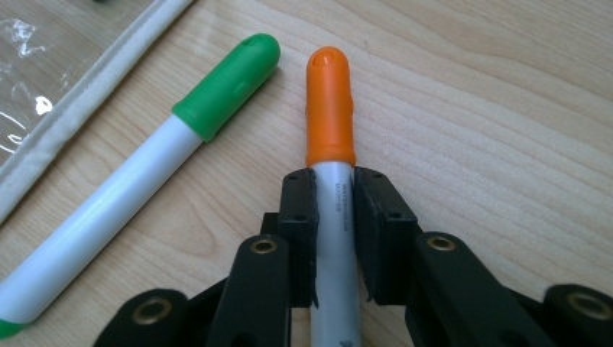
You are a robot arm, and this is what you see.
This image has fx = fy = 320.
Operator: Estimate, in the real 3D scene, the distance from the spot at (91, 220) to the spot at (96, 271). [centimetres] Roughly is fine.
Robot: 2 cm.
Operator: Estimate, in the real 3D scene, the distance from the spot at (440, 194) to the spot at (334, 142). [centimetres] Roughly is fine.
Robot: 5 cm.
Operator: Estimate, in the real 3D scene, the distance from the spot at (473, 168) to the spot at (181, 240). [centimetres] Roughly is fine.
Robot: 11 cm.
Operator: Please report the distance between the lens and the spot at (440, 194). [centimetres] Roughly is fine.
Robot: 11 cm.
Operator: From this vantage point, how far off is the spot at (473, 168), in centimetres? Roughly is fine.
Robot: 12 cm.
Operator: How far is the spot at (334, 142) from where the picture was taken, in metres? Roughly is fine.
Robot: 0.09 m.
